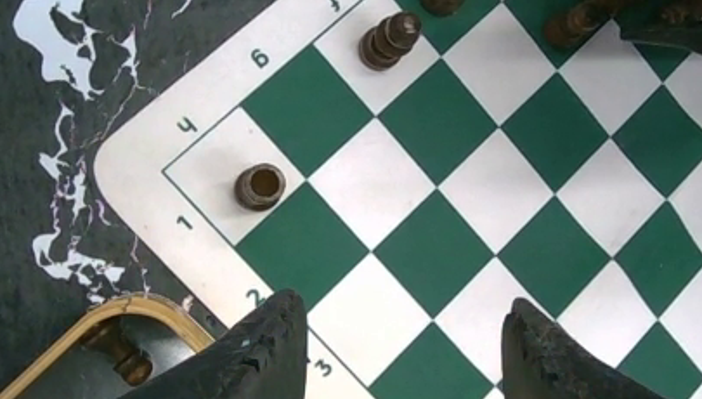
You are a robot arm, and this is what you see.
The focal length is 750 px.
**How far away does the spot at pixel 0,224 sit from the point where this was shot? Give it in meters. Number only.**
0.265

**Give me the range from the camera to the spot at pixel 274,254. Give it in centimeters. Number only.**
28.3

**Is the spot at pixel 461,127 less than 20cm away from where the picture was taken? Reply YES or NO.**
NO

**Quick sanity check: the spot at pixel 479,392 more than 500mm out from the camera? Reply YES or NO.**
NO

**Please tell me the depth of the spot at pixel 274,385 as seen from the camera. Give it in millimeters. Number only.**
115

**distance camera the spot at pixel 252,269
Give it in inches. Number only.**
11.0

